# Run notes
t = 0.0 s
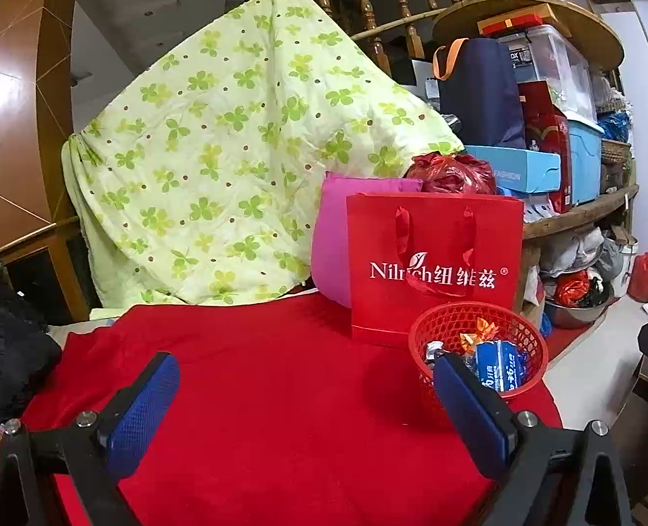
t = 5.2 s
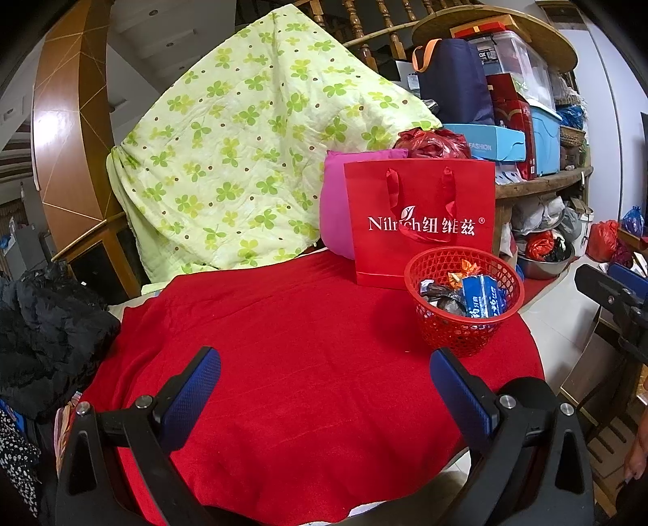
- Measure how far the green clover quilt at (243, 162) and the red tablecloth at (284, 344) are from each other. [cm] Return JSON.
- {"estimate_cm": 90.1}
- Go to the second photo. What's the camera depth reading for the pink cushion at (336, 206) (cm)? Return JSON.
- {"estimate_cm": 79.6}
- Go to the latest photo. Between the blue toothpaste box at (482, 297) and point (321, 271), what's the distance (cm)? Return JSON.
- {"estimate_cm": 55.8}
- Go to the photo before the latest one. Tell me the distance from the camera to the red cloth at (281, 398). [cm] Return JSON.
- {"estimate_cm": 54.6}
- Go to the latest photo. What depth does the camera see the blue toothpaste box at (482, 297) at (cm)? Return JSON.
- {"estimate_cm": 35.6}
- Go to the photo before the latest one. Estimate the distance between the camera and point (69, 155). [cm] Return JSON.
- {"estimate_cm": 85.6}
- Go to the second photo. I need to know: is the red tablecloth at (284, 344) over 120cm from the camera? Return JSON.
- {"estimate": false}
